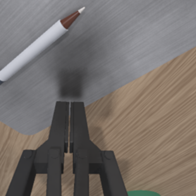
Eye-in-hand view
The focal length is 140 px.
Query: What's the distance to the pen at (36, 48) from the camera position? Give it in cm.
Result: 8.4 centimetres
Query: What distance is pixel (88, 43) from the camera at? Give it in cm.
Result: 9.5 centimetres
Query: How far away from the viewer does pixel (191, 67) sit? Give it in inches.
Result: 4.8 inches
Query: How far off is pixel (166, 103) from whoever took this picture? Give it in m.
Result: 0.148 metres
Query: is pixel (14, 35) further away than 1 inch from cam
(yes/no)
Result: Yes
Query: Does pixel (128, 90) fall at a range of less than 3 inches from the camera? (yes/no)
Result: No
